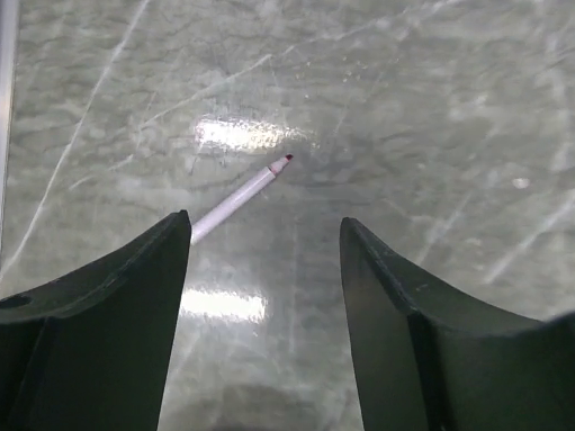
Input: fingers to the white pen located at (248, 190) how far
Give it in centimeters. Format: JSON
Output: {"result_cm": 12.5}
